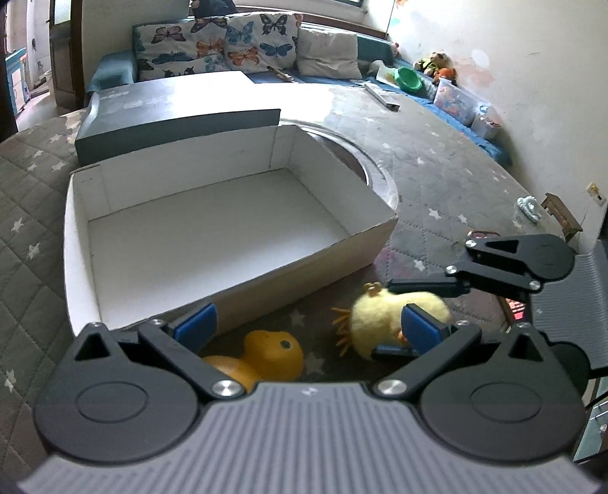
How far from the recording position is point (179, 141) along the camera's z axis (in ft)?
0.841

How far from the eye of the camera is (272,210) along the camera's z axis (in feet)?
1.021

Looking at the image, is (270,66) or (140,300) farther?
(270,66)

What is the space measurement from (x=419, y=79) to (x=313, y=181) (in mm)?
2334

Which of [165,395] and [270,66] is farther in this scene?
[270,66]

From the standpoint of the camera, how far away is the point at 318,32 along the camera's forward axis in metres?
1.750

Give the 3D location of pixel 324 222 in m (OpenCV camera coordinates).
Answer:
(0.017, -0.017, 0.316)

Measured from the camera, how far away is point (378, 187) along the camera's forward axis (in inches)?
15.98

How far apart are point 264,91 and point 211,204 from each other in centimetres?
40.4

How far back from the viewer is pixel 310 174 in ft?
1.105

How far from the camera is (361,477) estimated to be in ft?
0.111

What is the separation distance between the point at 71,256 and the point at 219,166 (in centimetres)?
19.6

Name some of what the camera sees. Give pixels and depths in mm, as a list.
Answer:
- orange rubber duck [266, 361]: 161 mm
- grey star-quilted cover [437, 163]: 509 mm
- white cardboard box [236, 293]: 170 mm

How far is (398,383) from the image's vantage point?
58 mm

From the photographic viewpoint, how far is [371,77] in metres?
2.156

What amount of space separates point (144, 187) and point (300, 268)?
19.7 centimetres

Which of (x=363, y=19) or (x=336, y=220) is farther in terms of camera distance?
(x=363, y=19)

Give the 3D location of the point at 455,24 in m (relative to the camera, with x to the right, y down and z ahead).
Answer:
(1.306, -1.905, 1.736)
